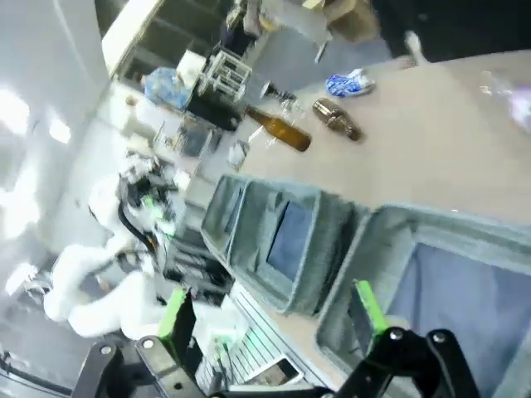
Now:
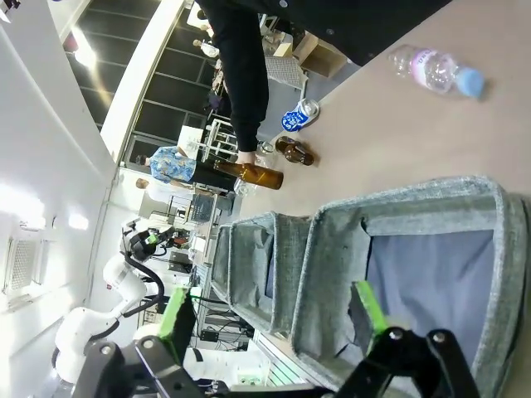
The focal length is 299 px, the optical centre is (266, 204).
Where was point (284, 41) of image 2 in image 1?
out of view
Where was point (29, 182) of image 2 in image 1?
[19, 84]
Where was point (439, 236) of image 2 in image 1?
[491, 267]
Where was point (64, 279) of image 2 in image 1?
[34, 188]
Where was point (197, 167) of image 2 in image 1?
[193, 96]
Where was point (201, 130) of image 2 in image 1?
[204, 59]
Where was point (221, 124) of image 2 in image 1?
[226, 58]
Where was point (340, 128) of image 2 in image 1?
[396, 115]
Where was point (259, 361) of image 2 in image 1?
[234, 322]
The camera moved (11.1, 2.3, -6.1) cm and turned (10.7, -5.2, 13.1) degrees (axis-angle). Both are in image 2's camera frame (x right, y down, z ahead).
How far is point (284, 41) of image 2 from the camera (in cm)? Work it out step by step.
In image 1: out of view, so can't triangulate
Depth by eye ≈ 309.6 cm
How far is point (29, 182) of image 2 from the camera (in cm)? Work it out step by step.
In image 1: (19, 84)
Lens distortion: too large to triangulate
Depth by eye ≈ 227.9 cm
